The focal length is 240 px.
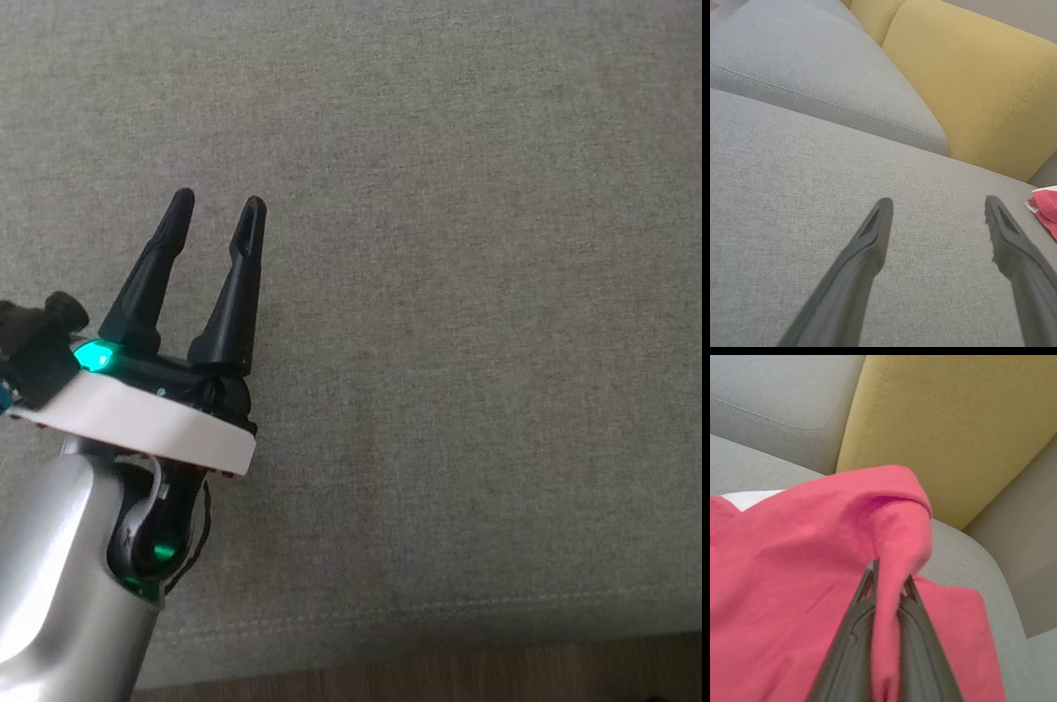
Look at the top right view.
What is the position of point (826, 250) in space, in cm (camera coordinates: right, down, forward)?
(-3.8, 5.2, 16.9)

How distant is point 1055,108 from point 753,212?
2.203ft

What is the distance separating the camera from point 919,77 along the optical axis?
0.95m

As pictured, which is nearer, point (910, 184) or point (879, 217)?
point (879, 217)

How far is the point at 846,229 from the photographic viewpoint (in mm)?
188

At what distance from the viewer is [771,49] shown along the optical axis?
1.671 feet

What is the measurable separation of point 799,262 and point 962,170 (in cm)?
30.4

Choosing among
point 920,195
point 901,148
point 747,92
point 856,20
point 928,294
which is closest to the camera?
point 928,294

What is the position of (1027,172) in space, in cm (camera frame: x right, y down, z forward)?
(47.2, -0.5, 70.3)

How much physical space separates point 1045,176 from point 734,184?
829 mm

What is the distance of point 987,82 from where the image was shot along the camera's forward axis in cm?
61.0

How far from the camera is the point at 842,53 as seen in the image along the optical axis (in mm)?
681

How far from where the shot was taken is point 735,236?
0.16 metres

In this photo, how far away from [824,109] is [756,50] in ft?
0.50

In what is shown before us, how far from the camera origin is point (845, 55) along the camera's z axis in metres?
0.67

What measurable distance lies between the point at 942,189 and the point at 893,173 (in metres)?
0.07

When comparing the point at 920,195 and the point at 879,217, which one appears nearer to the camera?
the point at 879,217

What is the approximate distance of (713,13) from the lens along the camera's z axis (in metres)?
1.65

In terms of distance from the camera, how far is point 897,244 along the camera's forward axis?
0.635 ft

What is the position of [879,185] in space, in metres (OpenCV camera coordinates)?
(-0.004, 0.012, 0.250)

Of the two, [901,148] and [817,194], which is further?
[901,148]

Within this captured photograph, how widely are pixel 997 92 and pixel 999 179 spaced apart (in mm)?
273

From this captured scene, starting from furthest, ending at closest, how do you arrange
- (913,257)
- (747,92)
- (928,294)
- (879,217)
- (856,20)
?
(856,20) > (747,92) > (913,257) > (928,294) > (879,217)
